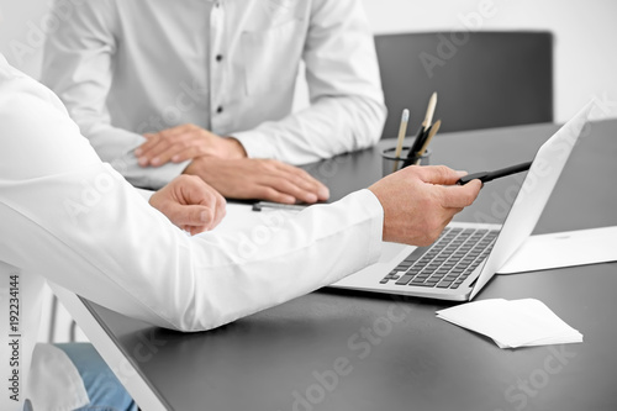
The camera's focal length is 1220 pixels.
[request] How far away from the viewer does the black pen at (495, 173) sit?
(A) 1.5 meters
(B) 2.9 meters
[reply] A
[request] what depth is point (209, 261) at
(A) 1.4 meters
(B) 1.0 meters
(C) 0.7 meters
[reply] A
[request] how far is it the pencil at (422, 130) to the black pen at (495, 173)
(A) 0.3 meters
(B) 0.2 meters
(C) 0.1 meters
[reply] A
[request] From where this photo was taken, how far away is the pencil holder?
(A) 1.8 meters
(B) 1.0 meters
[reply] A
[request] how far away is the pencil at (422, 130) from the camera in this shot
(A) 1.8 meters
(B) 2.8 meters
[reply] A
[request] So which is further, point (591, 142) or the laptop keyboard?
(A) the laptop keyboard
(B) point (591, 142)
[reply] B
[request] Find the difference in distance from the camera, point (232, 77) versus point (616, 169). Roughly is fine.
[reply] 0.4 meters
